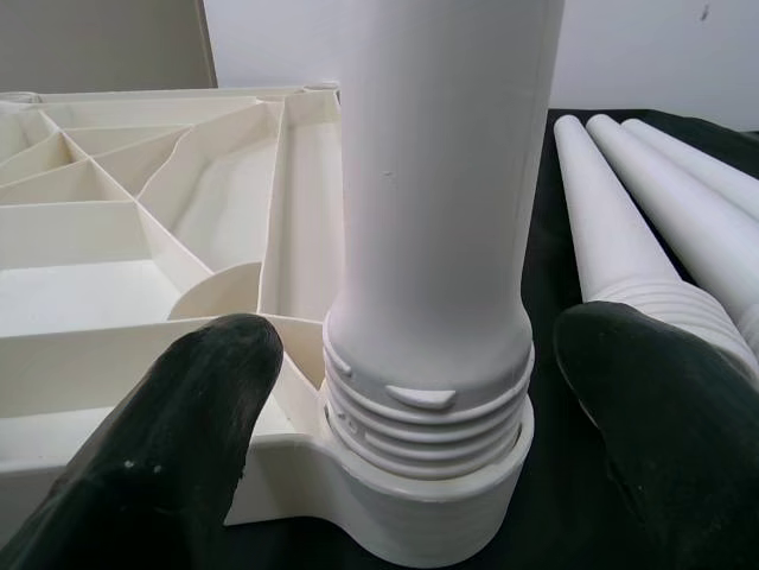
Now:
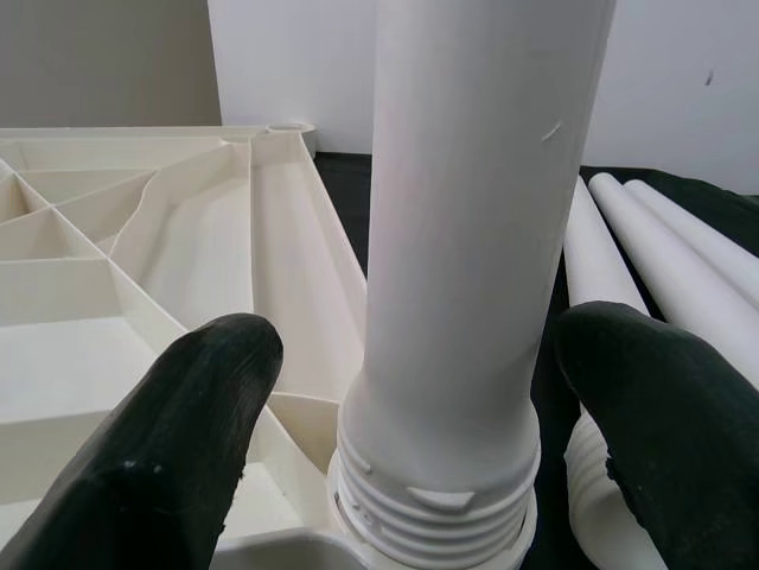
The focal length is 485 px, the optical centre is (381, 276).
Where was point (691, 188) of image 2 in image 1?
[690, 125]
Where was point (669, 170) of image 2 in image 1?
[667, 110]
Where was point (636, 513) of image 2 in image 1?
on the gripper
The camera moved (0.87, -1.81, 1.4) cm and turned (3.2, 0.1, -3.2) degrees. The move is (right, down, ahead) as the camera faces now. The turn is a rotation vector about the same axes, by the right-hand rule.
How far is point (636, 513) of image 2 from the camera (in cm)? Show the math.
Match in image 1: it moves with the camera, so can't triangulate
Depth by eye ≈ 7.7 cm
